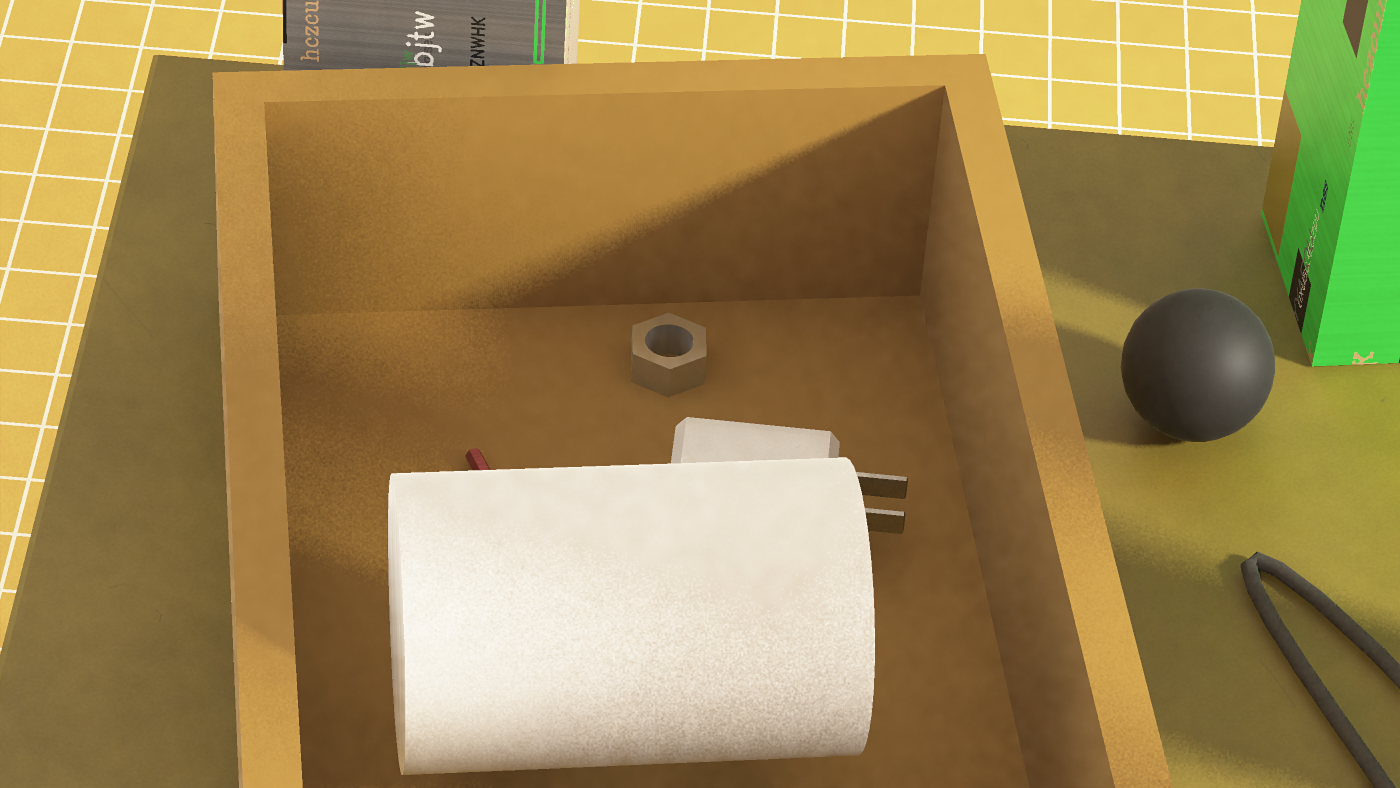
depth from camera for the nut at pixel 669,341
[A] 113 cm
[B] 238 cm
A
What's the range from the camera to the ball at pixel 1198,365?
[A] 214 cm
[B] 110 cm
B
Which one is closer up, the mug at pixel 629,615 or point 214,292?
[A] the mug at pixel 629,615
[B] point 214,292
A
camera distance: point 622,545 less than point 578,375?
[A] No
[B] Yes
B
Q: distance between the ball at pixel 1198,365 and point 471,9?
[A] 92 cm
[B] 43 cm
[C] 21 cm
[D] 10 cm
C
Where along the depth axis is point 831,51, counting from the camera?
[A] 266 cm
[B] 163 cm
A
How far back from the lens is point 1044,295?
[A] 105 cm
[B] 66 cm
A
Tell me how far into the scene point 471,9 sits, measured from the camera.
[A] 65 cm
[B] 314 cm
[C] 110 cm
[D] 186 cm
C
